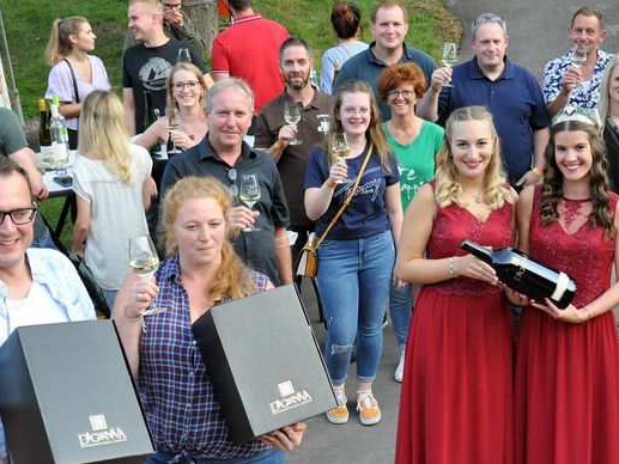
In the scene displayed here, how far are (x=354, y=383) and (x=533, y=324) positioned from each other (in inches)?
93.5

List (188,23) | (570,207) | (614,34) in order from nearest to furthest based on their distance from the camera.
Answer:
(570,207)
(188,23)
(614,34)

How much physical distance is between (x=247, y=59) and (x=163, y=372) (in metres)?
4.79

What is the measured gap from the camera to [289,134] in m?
6.37

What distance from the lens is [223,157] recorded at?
17.7ft

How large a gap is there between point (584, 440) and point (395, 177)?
207cm

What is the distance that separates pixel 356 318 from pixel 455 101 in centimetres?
169

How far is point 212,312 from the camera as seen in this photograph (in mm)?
3323

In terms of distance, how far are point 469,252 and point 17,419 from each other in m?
2.01

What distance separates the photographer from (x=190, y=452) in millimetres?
3678

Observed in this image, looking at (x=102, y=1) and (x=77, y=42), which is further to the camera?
(x=102, y=1)

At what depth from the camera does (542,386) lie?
438 centimetres

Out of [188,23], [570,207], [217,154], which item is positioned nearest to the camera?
[570,207]

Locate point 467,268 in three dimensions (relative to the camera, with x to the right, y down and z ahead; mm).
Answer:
(660, 153, 4316)

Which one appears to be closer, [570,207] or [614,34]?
[570,207]

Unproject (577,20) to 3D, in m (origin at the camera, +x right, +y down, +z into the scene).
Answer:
(1.77, -1.40, 6.76)

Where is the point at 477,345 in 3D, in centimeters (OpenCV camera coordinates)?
(72, 49, 444)

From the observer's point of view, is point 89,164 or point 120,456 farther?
point 89,164

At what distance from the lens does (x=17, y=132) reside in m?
5.98

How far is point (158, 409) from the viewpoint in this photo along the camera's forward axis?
3.67 m

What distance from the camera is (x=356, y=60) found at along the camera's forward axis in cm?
715

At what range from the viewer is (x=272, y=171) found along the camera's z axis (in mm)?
5497

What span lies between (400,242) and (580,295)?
0.84m
